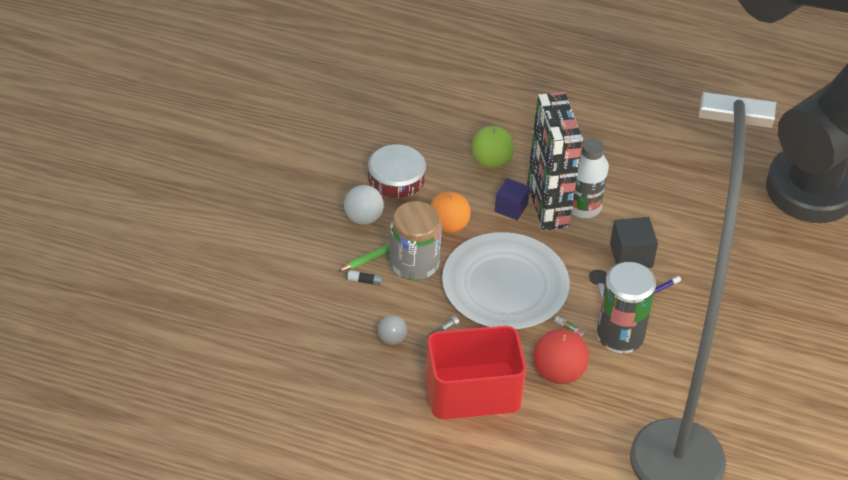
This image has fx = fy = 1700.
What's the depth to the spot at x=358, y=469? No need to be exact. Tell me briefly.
That's 2.2 m.
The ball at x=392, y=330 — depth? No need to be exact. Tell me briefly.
About 2.3 m.
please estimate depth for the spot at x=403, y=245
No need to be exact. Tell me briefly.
I'd estimate 2.3 m.
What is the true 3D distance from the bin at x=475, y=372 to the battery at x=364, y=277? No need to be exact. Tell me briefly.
Estimated: 0.2 m.
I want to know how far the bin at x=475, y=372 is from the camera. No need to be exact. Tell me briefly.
2.3 m or so.
